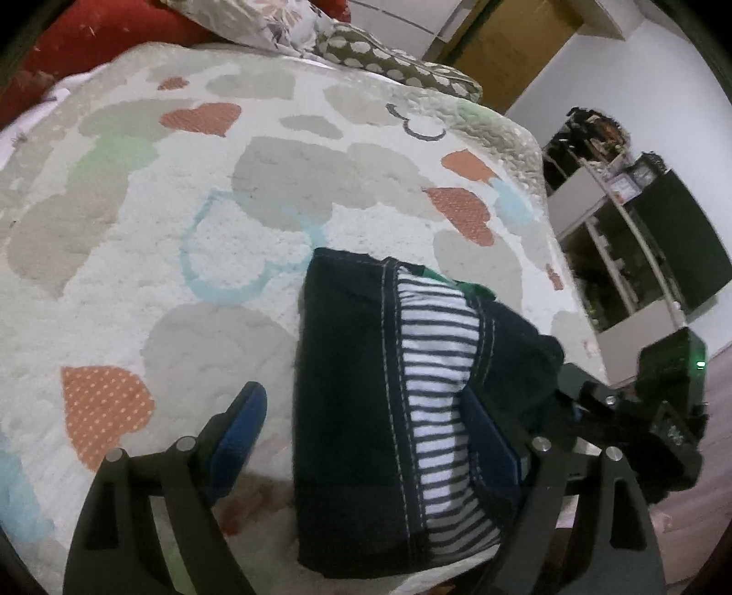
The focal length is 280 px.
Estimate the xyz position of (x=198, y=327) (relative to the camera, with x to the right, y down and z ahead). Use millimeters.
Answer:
(-85, 11, 127)

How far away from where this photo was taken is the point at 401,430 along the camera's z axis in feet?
0.331

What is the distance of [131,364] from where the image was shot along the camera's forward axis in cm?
10.3

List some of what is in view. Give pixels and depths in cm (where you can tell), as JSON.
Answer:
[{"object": "brown door", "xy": [503, 41]}, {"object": "dark navy pants", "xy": [352, 389]}, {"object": "heart-patterned bed cover", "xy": [228, 238], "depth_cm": 15.8}]

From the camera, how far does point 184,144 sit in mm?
179

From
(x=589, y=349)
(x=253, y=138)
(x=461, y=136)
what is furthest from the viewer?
(x=461, y=136)

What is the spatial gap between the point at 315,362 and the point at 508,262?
249 mm

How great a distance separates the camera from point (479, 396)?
0.100 meters

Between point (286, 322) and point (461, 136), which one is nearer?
point (286, 322)

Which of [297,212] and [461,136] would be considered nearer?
[297,212]

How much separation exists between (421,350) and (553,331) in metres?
0.238

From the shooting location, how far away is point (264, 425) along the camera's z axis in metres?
0.120

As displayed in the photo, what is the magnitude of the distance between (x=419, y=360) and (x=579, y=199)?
171.0 cm

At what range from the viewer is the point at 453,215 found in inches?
10.77

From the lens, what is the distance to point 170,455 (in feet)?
0.198

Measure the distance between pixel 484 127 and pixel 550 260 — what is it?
28.8 cm

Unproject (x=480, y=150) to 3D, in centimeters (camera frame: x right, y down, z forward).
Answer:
(21.1, -28.5, 42.2)

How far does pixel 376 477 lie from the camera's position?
3.62 inches
